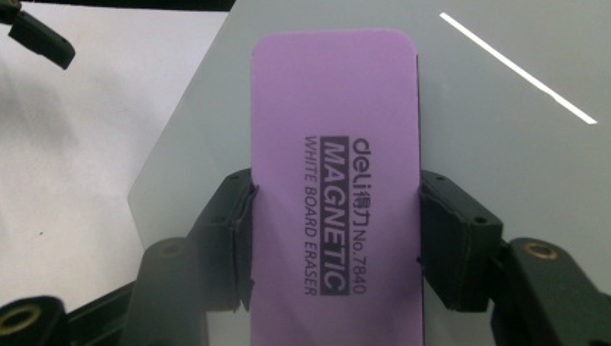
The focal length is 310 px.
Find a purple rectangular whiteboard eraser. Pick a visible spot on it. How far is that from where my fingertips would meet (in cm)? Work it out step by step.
Where the fingertips would meet: at (329, 191), depth ≈ 11.2 cm
Purple rectangular whiteboard eraser: at (337, 276), depth ≈ 8.8 cm
Ahead = object depth − fingertip depth = 8.8 − 11.2 = -2.4 cm
Right of the fingertips ≈ 0.0 cm
Down from the fingertips ≈ 2.2 cm
Straight-line distance = √(ahead² + right² + down²) = √((-2.4)² + 0.0² + 2.2²) = 3.3 cm
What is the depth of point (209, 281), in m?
0.073
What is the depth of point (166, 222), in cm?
21.6
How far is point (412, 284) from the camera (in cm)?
8.6
